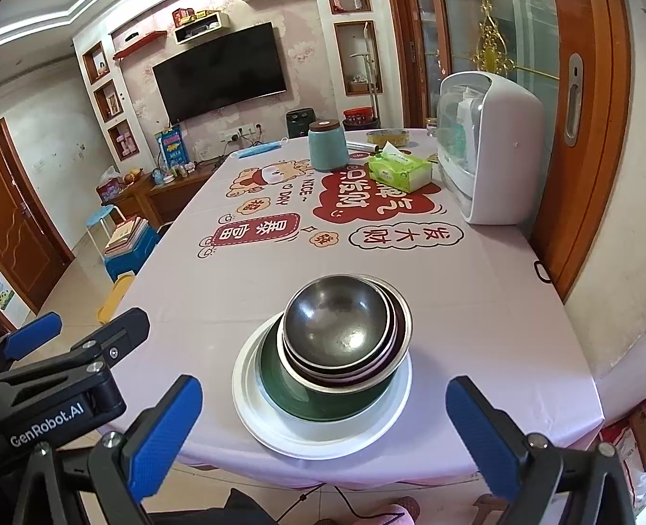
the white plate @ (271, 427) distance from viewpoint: 11 inches
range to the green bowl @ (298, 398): 12 inches
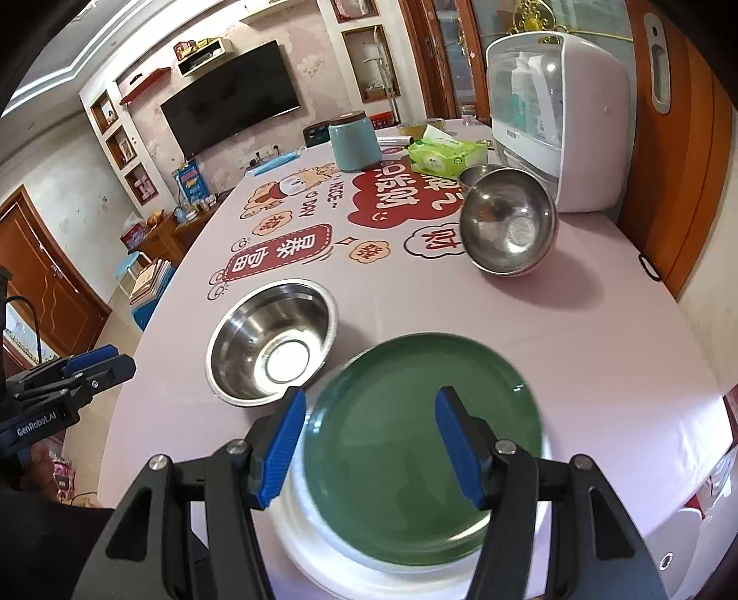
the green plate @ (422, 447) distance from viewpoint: 7 inches
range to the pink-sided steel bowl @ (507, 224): 11 inches
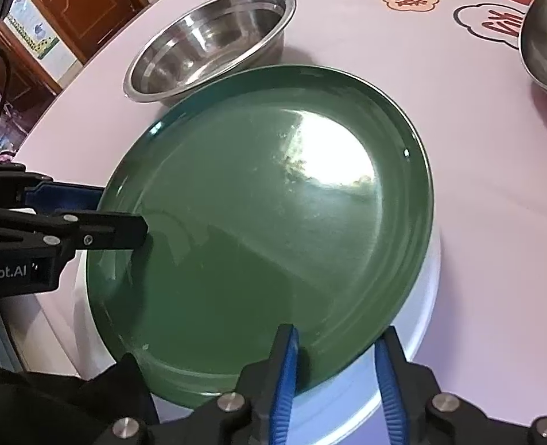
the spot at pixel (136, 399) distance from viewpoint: 5 inches
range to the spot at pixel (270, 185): 6 inches
